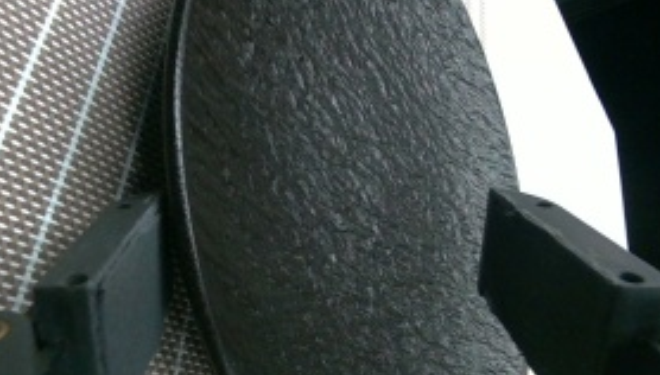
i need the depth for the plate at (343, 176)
16.0 centimeters
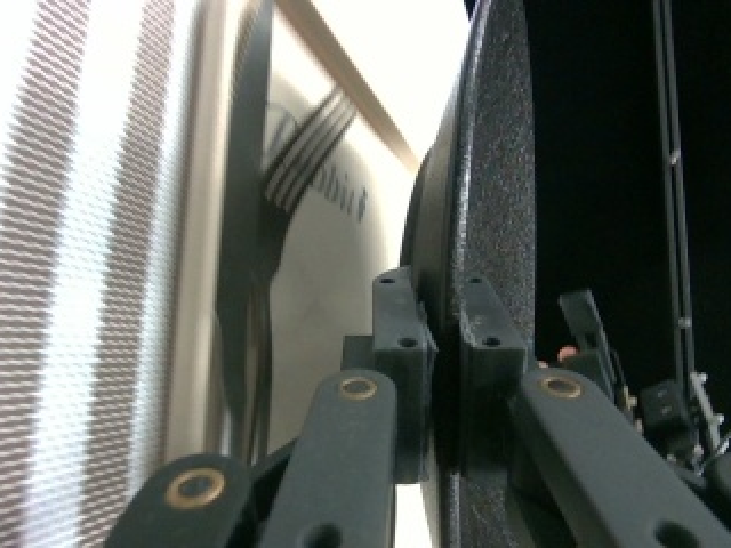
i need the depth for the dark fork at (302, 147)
18.7 centimeters
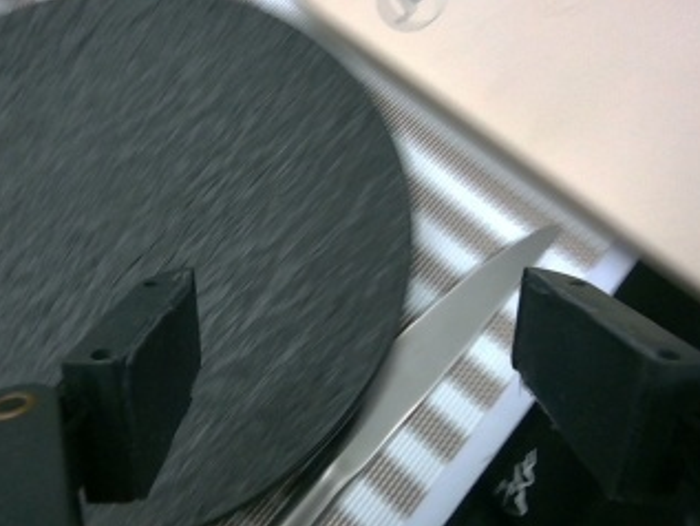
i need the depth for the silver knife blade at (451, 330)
17.8 centimeters
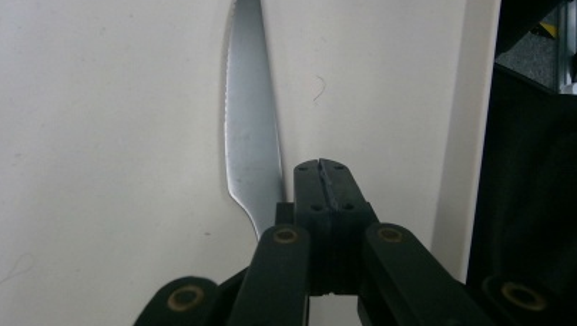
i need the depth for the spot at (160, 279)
11.3 centimeters
